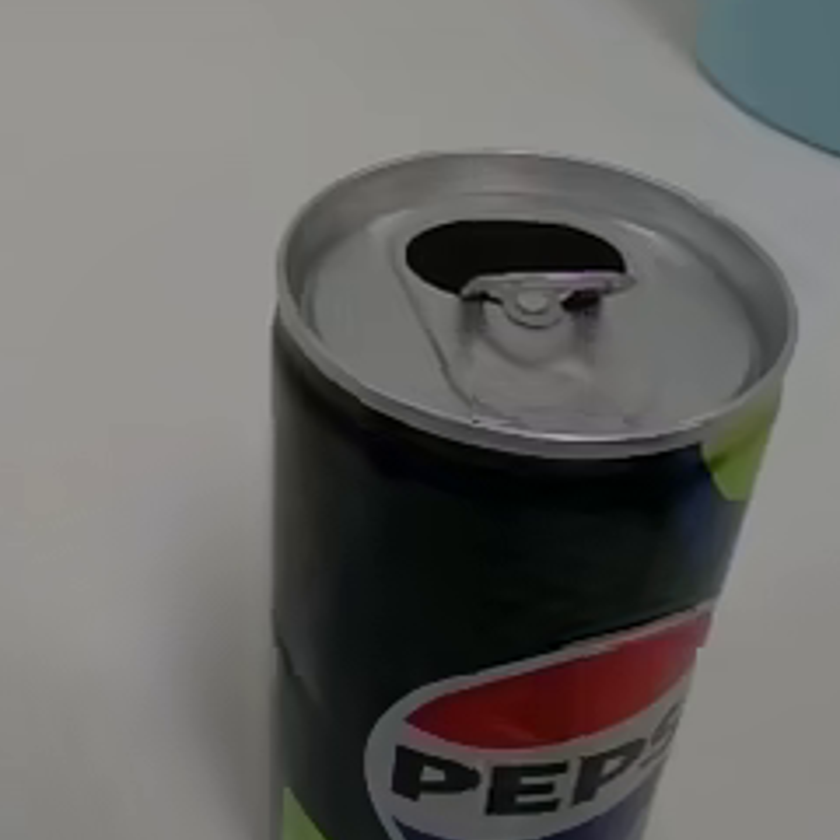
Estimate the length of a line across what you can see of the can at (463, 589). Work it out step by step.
Real span ≈ 4.7 cm
Endpoints: (271, 589), (719, 589)
Span in pixels = 719 - 271 = 448 px
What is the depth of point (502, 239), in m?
0.147
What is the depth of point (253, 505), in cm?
25.0
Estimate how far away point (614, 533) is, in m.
0.124
